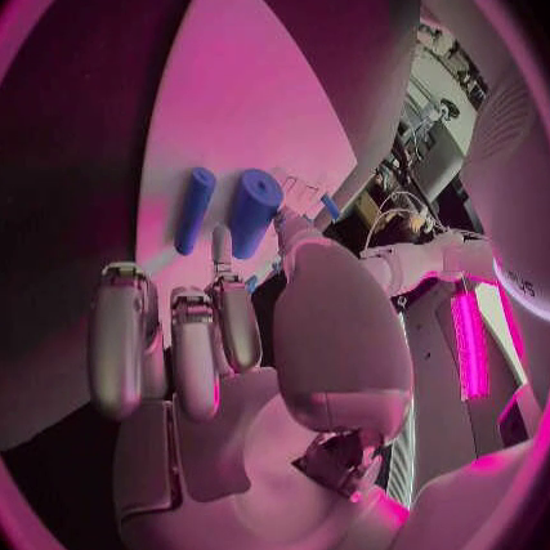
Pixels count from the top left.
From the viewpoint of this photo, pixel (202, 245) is 146 mm away.
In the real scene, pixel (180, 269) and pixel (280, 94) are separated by 140 mm, point to point.
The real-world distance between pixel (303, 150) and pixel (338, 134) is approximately 67 mm.
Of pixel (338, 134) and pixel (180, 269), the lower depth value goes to pixel (180, 269).
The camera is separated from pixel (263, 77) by 70 mm.
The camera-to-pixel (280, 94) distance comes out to 86 mm.
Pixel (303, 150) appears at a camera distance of 152 mm.
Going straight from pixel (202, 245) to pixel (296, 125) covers 116 mm.
